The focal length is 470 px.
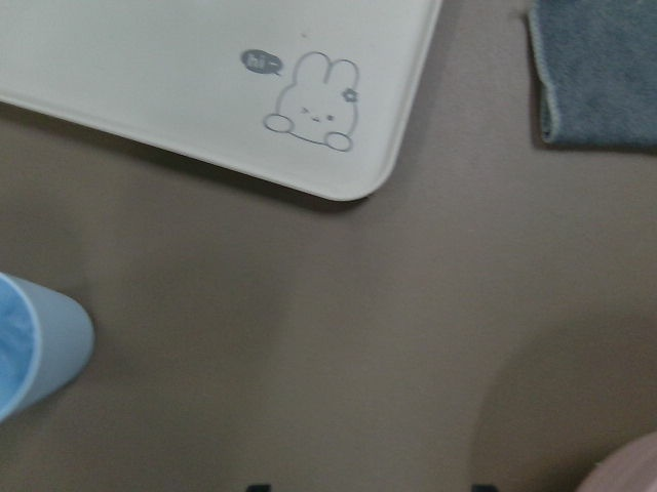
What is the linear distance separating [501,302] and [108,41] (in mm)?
309

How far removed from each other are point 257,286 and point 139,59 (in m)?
0.169

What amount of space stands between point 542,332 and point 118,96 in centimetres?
31.4

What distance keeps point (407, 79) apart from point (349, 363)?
0.634ft

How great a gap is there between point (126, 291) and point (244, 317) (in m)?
0.074

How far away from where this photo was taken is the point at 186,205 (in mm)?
301

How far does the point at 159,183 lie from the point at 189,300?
77mm

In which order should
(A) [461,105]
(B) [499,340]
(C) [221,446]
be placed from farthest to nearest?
(A) [461,105], (B) [499,340], (C) [221,446]

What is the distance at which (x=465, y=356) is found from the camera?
0.300m

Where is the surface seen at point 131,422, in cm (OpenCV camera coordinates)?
(-11.7, 10.5, 27.9)

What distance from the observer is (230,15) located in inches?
12.65

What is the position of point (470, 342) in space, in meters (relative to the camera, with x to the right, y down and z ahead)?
(0.090, 0.063, 0.302)

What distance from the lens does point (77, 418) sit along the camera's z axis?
277mm

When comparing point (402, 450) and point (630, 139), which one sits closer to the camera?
point (402, 450)

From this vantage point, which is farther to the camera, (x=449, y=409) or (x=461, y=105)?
(x=461, y=105)

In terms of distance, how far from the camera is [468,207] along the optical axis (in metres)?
0.314

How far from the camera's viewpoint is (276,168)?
0.308 m

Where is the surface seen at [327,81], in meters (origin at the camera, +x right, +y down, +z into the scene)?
(-0.001, -0.110, 0.319)

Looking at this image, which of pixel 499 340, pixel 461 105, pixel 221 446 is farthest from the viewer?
pixel 461 105

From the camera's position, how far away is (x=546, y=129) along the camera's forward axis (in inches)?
12.56

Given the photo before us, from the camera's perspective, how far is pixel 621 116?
32.0 cm

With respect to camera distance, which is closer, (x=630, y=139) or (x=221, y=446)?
(x=221, y=446)

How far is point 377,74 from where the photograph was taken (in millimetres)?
323
